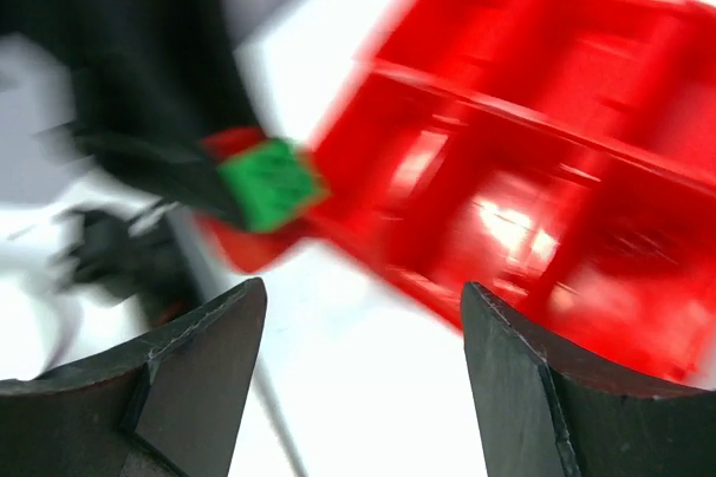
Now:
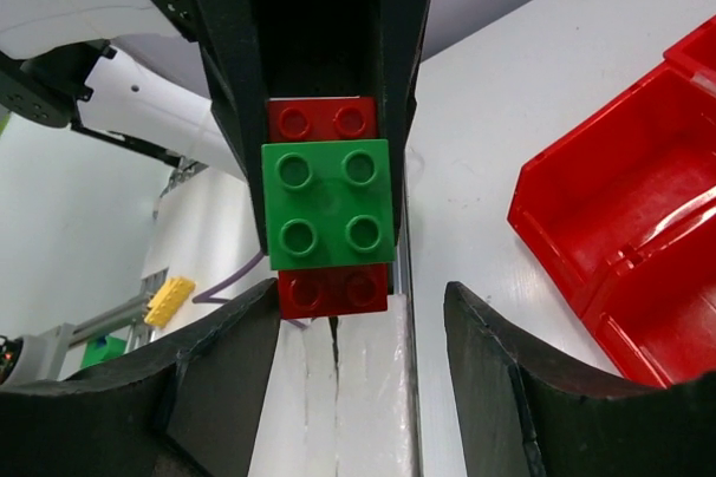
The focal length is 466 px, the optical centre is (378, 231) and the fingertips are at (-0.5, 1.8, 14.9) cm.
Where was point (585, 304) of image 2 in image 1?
[380, 264]
